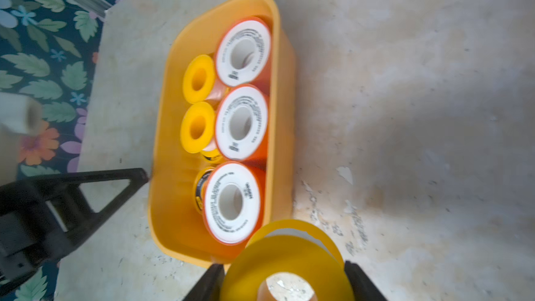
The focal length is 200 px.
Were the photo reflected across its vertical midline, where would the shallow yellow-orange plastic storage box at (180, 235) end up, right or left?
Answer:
right
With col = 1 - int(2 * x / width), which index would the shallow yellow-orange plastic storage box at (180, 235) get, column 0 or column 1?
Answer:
column 1
